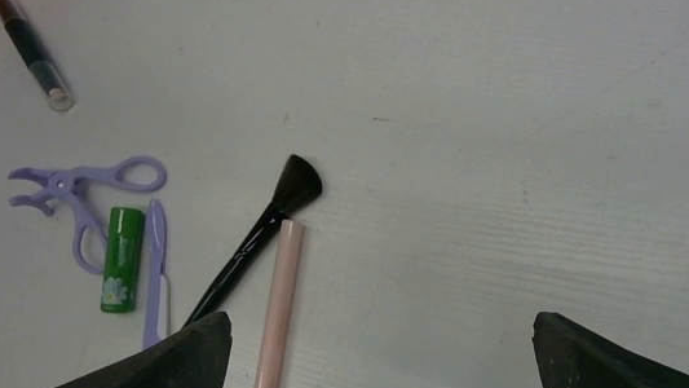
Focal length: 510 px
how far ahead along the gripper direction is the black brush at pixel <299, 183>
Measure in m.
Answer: 0.147 m
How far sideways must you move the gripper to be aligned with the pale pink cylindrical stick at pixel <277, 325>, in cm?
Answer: 5.9 cm to the left
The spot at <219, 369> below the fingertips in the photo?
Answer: yes
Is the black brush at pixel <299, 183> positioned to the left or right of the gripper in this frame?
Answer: left
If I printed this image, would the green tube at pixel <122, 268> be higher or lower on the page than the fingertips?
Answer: higher
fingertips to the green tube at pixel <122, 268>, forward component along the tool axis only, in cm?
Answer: 12.2 cm
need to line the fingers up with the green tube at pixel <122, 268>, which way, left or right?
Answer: left
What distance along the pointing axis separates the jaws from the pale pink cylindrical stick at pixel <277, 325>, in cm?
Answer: 8.0 cm
